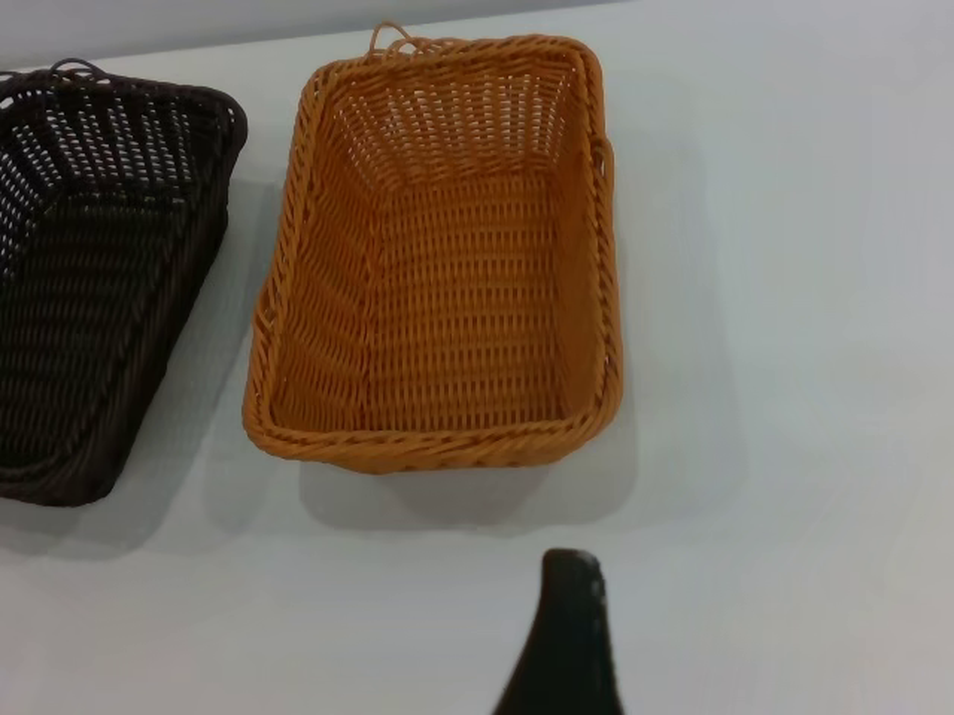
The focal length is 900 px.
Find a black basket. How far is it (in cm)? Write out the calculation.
Pixel: (97, 285)
Edge pixels: (123, 76), (123, 468)
Apparent size = 468 - 76 = 392 px
Real size ≈ 26.2 cm
Distance = focal length × real size / apparent size = 900 × 26.2 / 392 = 60.2 cm
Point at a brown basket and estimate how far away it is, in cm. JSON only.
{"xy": [447, 255], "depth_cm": 59.9}
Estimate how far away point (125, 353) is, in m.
0.51
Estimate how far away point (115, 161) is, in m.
0.66
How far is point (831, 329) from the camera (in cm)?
53.9
